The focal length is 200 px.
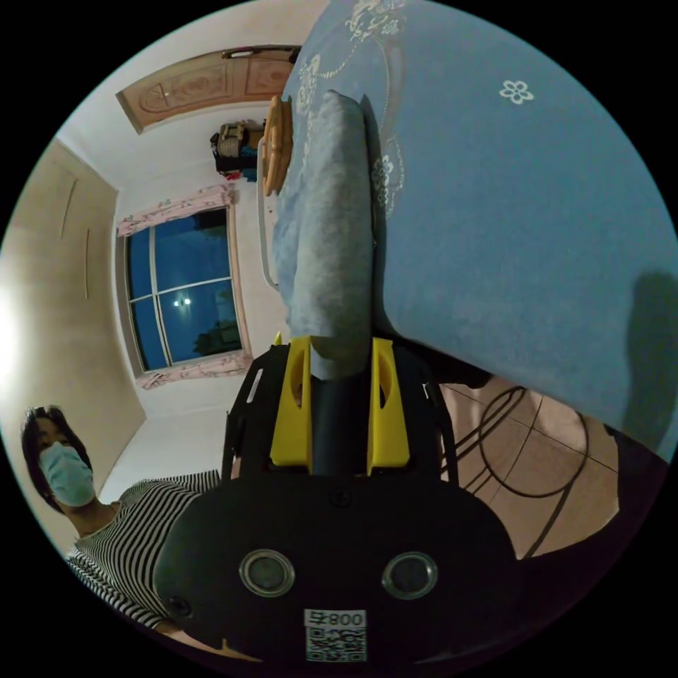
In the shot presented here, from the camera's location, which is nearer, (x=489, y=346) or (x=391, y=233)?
(x=489, y=346)

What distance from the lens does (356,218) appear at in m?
0.099

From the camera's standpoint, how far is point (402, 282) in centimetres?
9.6

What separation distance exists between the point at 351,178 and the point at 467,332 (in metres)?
0.104

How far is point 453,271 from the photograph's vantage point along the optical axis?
0.221ft

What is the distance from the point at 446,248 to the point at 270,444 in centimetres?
10.0

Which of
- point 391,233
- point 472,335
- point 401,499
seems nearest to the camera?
point 401,499

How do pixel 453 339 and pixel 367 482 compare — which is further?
pixel 453 339

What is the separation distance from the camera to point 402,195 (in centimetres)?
7.9

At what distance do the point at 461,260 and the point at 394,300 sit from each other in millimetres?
46

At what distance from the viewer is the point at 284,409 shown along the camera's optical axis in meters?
0.074

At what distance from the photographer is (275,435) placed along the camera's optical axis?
6.5 centimetres

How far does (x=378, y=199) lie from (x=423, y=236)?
4.6 cm

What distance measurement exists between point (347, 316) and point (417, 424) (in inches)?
2.73

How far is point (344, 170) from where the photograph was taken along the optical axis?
0.291ft

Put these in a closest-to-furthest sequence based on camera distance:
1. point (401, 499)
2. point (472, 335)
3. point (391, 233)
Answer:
point (401, 499), point (472, 335), point (391, 233)

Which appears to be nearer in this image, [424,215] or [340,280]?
[424,215]

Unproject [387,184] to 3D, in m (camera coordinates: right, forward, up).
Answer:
(0.026, 0.087, 0.089)

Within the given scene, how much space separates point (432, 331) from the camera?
8.7 centimetres

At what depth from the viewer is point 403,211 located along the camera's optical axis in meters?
0.082

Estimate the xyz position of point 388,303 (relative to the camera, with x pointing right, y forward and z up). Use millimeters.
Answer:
(27, 110, 24)

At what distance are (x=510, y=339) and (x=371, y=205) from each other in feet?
0.348

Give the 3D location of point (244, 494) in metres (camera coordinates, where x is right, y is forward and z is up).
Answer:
(-0.028, 0.043, -0.042)
